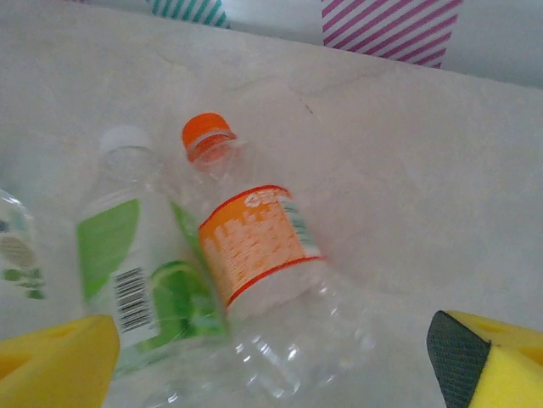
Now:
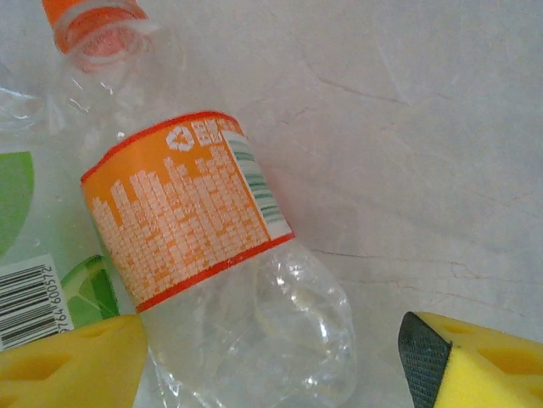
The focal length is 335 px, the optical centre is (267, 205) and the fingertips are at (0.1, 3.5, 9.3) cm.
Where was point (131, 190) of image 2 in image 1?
[225, 230]
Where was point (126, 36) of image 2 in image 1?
[224, 149]
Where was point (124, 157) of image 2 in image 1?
[222, 213]
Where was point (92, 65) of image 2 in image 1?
[206, 166]
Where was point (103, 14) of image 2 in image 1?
[213, 139]
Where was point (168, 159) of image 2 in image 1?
[245, 212]
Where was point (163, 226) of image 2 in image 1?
[242, 248]
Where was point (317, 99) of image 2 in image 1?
[358, 184]
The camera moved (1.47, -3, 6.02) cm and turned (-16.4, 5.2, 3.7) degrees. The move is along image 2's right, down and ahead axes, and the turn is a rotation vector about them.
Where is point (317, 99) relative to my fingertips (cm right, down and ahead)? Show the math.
Same point in image 1: (358, 184)
Lens distortion: small, but there's too little parallax to triangulate reliably
Depth by eye ≈ 13.6 cm
Right of the camera = (x − centre x) × depth ÷ focal length = (317 − 267) × 13.6 ÷ 335 = 2.0 cm
Down from the camera = (y − centre y) × depth ÷ focal length = (99 − 205) × 13.6 ÷ 335 = -4.3 cm
From the fingertips = (right, down, depth) − fingertips = (2.0, -4.3, 13.6) − (0.1, 3.5, 9.3) = (1.9, -7.8, 4.3) cm
Between the fingers? no
